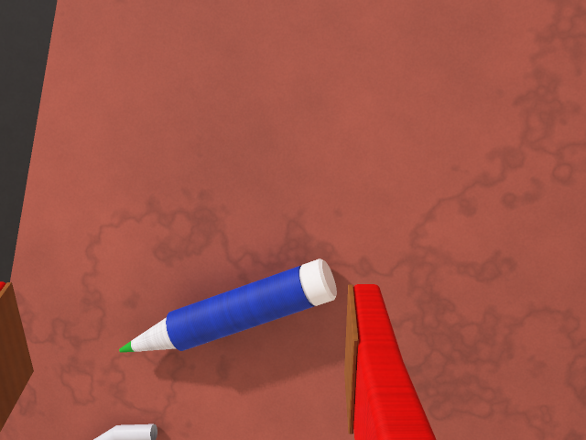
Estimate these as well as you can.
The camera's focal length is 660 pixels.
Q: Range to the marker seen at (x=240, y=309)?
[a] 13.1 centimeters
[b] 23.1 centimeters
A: [b] 23.1 centimeters
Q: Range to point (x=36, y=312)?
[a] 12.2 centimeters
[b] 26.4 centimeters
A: [b] 26.4 centimeters
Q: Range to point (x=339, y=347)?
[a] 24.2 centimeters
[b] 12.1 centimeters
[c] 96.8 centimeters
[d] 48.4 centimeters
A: [a] 24.2 centimeters
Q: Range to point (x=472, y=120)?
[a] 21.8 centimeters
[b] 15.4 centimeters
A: [a] 21.8 centimeters
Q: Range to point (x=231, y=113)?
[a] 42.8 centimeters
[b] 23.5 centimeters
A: [b] 23.5 centimeters
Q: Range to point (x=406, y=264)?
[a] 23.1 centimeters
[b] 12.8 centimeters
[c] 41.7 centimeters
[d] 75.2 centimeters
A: [a] 23.1 centimeters
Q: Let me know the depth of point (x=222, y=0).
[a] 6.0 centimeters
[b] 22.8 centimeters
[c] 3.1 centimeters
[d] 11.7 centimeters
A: [b] 22.8 centimeters
